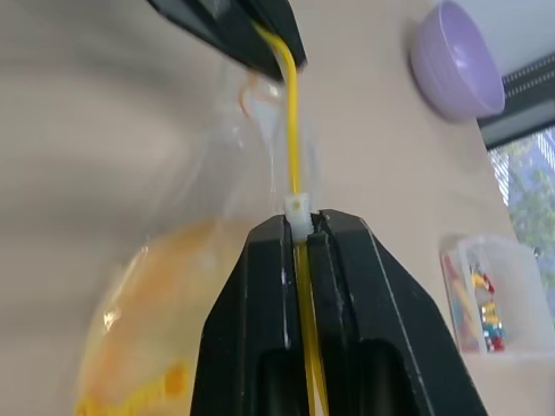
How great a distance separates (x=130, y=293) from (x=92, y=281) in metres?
0.022

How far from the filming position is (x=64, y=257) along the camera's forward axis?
0.181 m

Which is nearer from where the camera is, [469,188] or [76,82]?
[76,82]

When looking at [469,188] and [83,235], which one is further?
[469,188]

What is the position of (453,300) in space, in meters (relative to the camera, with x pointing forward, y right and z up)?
(0.368, 0.140, -0.074)

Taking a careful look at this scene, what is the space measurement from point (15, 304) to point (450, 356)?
0.158 meters

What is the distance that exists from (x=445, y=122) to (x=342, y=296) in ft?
1.461

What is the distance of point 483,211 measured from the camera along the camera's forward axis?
46.9 cm

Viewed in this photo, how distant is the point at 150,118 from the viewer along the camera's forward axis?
22.7 cm

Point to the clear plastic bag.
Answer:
(229,164)

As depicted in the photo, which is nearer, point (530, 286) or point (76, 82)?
point (76, 82)

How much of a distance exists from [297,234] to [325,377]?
0.030 m

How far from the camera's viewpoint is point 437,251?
1.260 ft

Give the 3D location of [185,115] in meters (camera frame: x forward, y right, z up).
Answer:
(0.242, -0.050, 0.050)

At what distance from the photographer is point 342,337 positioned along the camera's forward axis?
0.065 m

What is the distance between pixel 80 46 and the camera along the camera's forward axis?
8.29 inches

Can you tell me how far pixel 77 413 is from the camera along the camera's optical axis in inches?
6.44

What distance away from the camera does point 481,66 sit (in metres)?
0.478
